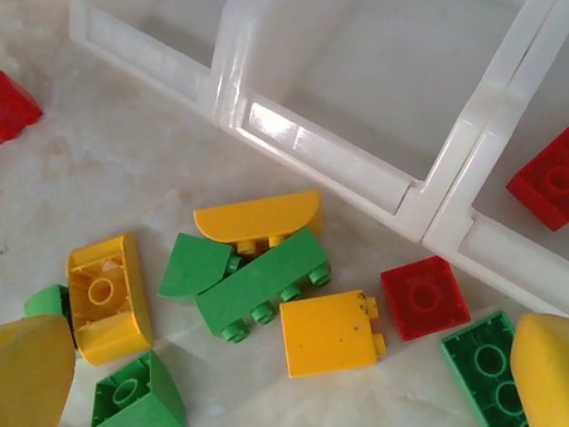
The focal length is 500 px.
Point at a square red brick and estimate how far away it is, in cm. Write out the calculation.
Position in the image: (427, 295)
Opposite edges: (389, 308), (459, 286)
Size in the image = sqrt((459 - 389)^2 + (308 - 286)^2) = 73 px
True size ≈ 3.3 cm
Distance = focal length * true size / size in the image = 500 * 3.3 / 73 = 22.6 cm
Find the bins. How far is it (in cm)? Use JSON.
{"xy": [247, 47], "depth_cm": 23.9}
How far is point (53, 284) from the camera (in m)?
0.276
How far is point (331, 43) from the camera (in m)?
0.311
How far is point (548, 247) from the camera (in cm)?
24.6
